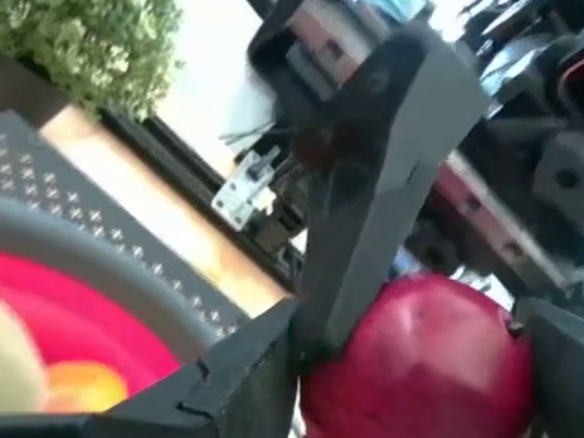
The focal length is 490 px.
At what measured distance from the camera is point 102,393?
172 mm

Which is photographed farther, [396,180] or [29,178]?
[29,178]

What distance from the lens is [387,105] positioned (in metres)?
0.117

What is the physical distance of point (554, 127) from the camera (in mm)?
138

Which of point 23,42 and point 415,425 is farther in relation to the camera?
point 23,42

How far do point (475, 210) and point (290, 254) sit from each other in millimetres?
543

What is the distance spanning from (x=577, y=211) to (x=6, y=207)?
0.601ft

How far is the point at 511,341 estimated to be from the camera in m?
0.088

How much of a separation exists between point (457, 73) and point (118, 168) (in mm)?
519

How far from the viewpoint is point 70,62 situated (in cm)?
39.9

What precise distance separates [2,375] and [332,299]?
0.086 m

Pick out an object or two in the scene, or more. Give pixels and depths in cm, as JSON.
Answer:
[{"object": "dark red round fruit", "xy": [420, 383], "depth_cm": 8.2}]

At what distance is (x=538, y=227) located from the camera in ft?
0.468

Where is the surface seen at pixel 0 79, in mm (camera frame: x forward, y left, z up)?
(464, 250, 121)

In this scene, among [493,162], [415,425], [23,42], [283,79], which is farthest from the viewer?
[23,42]

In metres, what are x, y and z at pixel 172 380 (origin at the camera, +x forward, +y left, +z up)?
(0.071, 0.017, -0.023)

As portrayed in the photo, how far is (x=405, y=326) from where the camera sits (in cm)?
8.7

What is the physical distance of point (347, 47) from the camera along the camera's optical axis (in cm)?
14.0
